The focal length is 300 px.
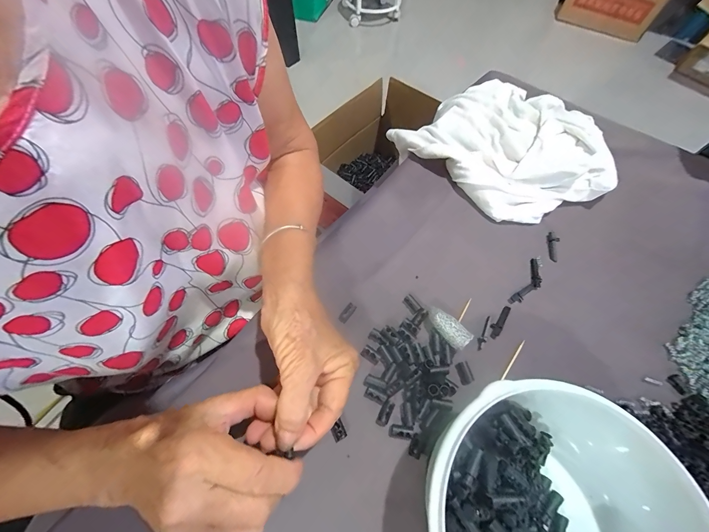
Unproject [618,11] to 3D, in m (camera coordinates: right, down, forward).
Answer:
(1.182, -1.139, 1.331)

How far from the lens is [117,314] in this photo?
0.694 feet

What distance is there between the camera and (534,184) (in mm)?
351

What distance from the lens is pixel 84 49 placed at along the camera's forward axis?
139 mm

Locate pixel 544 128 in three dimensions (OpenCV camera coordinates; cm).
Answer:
(22.8, -16.4, 35.6)

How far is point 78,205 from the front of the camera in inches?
6.12

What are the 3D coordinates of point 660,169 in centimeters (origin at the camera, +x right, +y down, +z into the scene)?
(39.5, -12.4, 38.5)

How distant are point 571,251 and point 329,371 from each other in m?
0.30

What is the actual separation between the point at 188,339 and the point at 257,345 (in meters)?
0.08

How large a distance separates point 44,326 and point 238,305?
15.8 cm

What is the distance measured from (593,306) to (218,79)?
0.39 metres

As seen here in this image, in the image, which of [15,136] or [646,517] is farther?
[646,517]

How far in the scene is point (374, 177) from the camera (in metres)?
0.85

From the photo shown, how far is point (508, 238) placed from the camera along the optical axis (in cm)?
34.2

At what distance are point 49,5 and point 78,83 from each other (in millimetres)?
28

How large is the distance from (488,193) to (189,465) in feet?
1.19

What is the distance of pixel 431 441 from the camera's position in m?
0.25

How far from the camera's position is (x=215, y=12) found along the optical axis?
0.17 m

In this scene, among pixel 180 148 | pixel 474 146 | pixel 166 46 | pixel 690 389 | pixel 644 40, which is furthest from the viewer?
pixel 644 40

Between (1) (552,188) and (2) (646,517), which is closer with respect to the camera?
(2) (646,517)

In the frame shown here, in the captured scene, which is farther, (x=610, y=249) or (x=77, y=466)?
(x=610, y=249)

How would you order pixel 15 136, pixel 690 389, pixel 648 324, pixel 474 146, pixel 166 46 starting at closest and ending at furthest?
pixel 15 136, pixel 166 46, pixel 690 389, pixel 648 324, pixel 474 146

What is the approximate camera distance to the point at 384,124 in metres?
0.91
